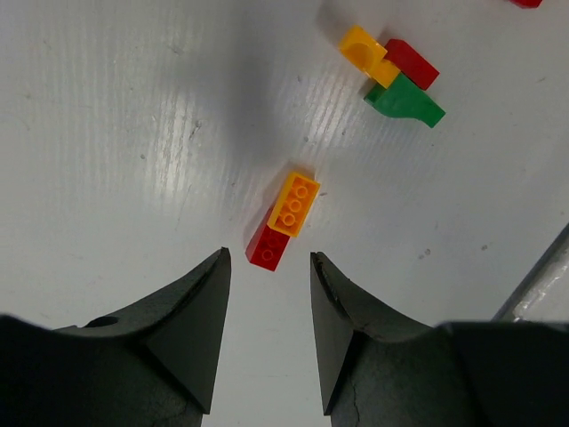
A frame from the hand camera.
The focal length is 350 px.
| distance camera to the red lego at (413, 66) | 6.0 in. |
| fingertips to the thin dark green lego at (404, 100) along approach axis | 2.4 in. |
| the red lego at (413, 66) lateral side | Right. |
